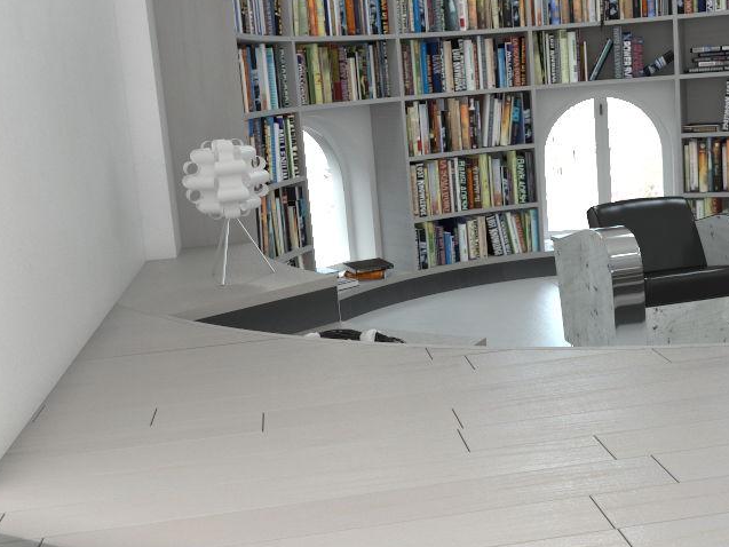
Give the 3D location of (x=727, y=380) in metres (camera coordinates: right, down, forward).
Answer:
(0.79, 0.23, 2.17)

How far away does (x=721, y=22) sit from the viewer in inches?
255

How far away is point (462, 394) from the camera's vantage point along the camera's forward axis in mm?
2254

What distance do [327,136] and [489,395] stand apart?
450 centimetres

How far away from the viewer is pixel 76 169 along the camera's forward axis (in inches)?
125

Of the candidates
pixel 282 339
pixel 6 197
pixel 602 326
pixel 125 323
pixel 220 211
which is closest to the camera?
pixel 6 197

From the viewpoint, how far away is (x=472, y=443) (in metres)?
1.95

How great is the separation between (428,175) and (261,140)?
5.08 feet

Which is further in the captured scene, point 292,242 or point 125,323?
point 292,242

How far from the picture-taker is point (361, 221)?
6.72 m

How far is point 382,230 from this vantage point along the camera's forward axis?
21.9 ft

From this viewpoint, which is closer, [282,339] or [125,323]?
[282,339]

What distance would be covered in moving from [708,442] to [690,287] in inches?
108

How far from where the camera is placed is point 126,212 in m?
4.09

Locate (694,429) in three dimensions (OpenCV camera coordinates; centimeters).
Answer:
(63, 30, 190)

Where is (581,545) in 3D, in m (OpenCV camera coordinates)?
(0.32, 0.40, 1.50)

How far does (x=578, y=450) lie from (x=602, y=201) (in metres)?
5.48

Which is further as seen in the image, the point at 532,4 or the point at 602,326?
the point at 532,4

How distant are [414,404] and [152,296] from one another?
172 cm

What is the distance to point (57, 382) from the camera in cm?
267

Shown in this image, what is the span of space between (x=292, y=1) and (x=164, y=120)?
55.4 inches

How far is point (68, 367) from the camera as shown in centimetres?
281

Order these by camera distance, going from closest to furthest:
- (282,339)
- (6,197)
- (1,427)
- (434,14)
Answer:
(1,427), (6,197), (282,339), (434,14)
